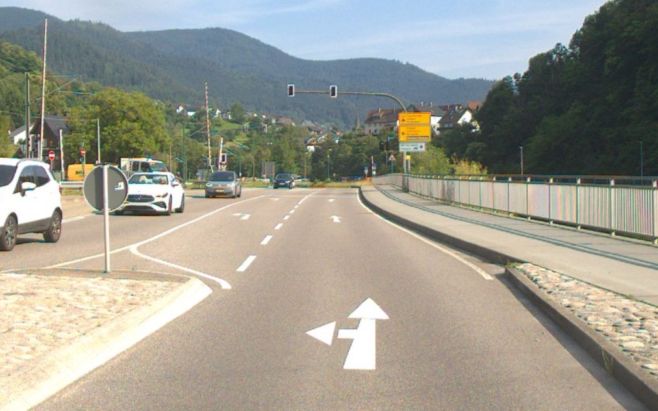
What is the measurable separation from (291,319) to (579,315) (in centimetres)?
291

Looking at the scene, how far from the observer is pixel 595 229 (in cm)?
2356

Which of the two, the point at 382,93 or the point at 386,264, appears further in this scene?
the point at 382,93

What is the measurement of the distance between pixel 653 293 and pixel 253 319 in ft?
15.6

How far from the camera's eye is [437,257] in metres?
19.3

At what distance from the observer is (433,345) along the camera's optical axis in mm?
9519

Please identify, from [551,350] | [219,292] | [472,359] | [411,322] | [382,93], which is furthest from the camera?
[382,93]

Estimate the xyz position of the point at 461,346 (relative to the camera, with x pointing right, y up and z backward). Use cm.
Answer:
(119, -121, -953)

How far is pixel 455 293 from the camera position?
44.2 feet

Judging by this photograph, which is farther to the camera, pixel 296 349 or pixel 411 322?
pixel 411 322

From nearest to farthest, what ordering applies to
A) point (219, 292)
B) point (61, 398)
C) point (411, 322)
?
point (61, 398)
point (411, 322)
point (219, 292)

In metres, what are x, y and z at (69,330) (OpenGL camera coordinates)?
(-2.15, -0.99, -8.66)

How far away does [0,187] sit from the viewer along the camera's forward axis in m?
19.4

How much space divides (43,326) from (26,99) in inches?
2439

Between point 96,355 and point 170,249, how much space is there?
37.9 feet

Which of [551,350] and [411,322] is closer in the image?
[551,350]

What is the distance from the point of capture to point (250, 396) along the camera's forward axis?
23.4 feet

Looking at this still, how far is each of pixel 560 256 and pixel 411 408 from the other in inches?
432

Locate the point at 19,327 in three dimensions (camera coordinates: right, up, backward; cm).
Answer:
(-258, -97, -870)

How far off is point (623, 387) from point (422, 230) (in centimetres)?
2042

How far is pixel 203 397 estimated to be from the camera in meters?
7.22

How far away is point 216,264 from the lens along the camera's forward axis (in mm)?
16968

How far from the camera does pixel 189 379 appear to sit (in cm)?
755
